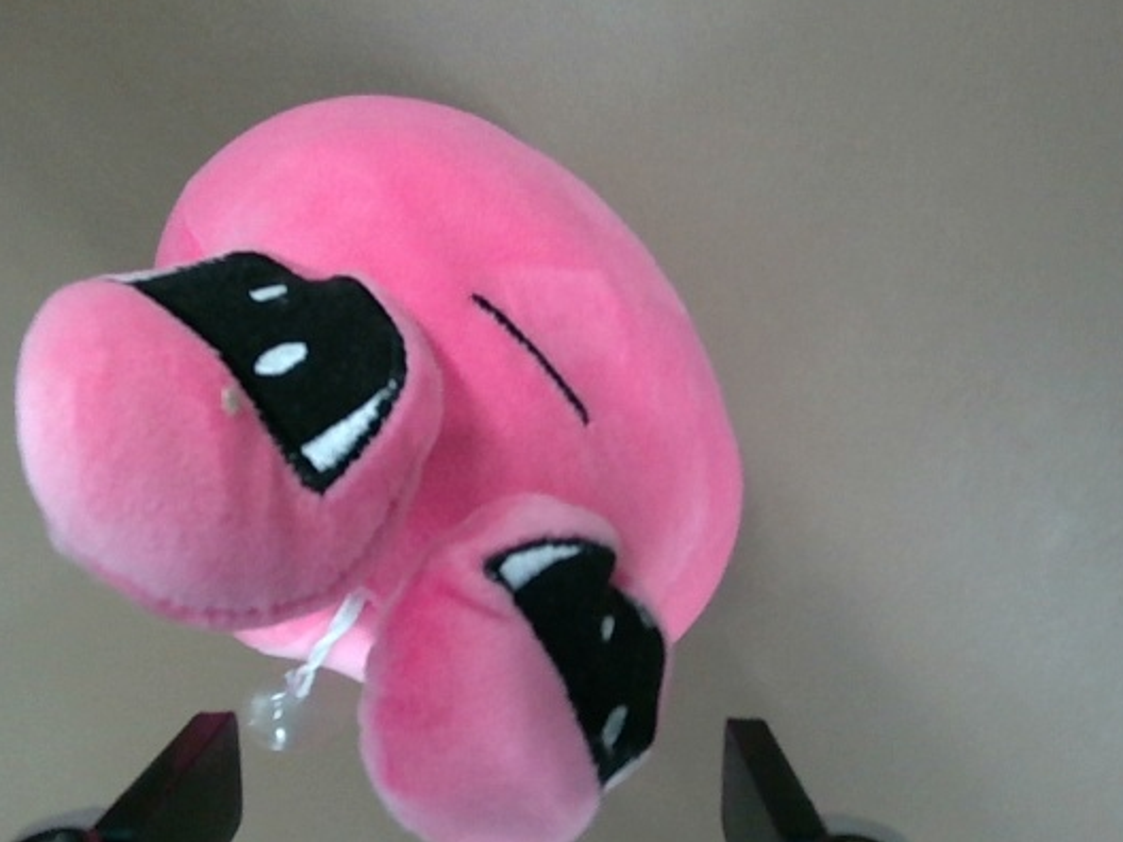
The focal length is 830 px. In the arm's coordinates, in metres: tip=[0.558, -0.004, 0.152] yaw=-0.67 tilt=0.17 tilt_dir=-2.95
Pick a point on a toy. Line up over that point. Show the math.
Toy: at (396, 430)
Spot straight below the gripper: (558, 497)
Gap right in the picture ≈ -0.007 m
Gap up in the picture ≈ 0.071 m
Picture right, in the arm's axes = (cos(yaw), sin(yaw)) = (cos(-0.67), sin(-0.67)) = (0.784, -0.621)
Picture up, in the arm's axes = (-sin(yaw), cos(yaw)) = (0.621, 0.784)
Move = gap right * picture right + gap up * picture up = -0.007 * (0.784, -0.621) + 0.071 * (0.621, 0.784) = (0.039, 0.060) m
New position = tip + move = (0.558, -0.004) + (0.039, 0.060) = (0.597, 0.056) m
Length of the move = sqrt(0.039^2 + 0.060^2) = 0.072 m
Already lined up (within 0.02 m)? 0.072 >= 0.02, so no
